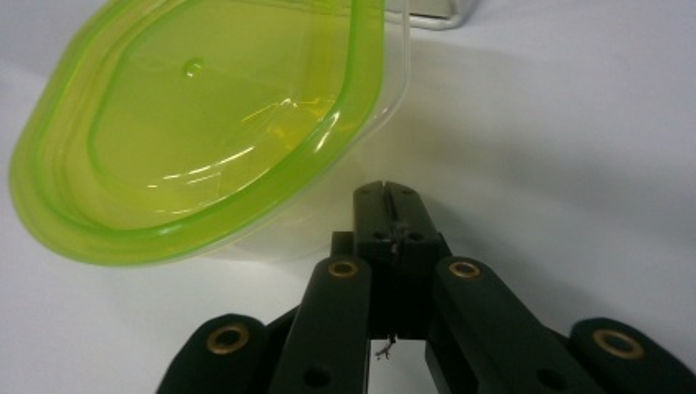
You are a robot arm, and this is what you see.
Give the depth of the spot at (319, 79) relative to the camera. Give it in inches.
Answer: 6 inches.
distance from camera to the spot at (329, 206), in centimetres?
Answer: 12 centimetres.
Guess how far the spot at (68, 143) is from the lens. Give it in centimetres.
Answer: 19 centimetres.
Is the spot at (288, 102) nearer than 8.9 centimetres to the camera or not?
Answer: No.
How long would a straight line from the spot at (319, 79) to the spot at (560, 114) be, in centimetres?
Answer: 9 centimetres.
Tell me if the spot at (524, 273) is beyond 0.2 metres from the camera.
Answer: No.
